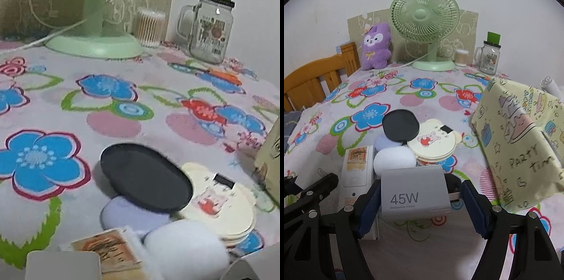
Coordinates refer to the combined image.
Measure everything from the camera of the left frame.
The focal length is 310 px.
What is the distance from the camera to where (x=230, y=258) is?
19.5cm

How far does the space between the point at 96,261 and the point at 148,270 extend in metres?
0.061

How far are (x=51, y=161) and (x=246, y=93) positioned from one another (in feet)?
1.251

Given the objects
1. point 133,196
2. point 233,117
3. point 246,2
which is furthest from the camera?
point 246,2

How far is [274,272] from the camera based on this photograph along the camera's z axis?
126 mm

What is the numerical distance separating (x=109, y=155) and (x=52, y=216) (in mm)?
65

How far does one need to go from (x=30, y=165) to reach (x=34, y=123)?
71 mm

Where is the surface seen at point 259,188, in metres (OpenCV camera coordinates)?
(0.113, 0.038, 0.277)

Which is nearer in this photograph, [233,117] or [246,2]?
[233,117]

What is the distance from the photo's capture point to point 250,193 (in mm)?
249

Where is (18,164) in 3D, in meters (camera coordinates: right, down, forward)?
(-0.093, 0.017, 0.228)

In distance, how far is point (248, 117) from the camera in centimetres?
41.5

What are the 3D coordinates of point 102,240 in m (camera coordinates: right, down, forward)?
(-0.019, 0.053, 0.158)

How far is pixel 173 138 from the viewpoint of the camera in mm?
312

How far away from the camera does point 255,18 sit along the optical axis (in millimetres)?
758

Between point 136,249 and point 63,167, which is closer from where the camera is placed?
point 136,249

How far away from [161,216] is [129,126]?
0.131 m

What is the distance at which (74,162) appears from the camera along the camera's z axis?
0.244 metres

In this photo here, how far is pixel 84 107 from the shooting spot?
12.95 inches

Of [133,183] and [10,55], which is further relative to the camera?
[10,55]

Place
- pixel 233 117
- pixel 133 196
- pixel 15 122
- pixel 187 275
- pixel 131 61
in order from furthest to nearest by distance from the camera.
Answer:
pixel 131 61
pixel 233 117
pixel 15 122
pixel 133 196
pixel 187 275

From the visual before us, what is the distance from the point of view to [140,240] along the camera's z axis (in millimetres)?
177

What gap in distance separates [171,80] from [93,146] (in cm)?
23.4
